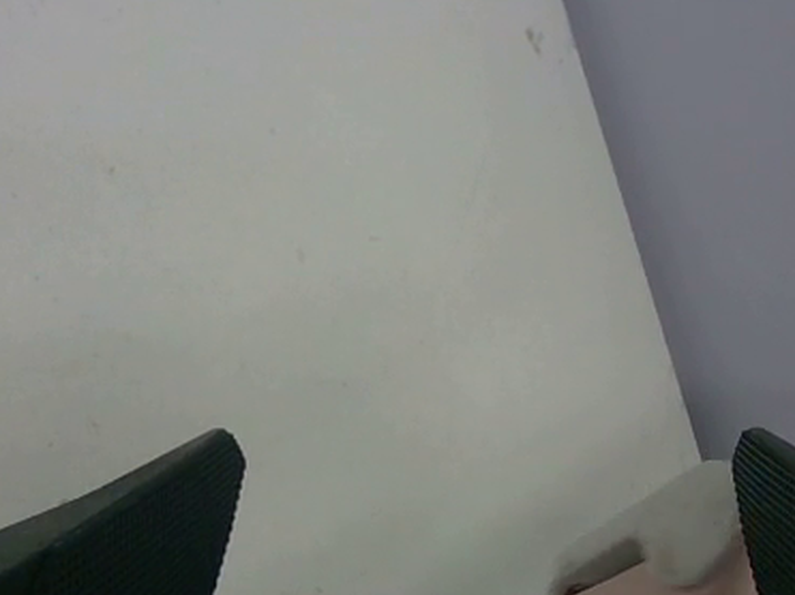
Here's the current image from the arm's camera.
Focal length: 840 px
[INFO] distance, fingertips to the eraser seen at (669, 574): 1.9in
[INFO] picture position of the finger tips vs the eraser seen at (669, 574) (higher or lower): higher
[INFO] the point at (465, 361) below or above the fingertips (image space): above
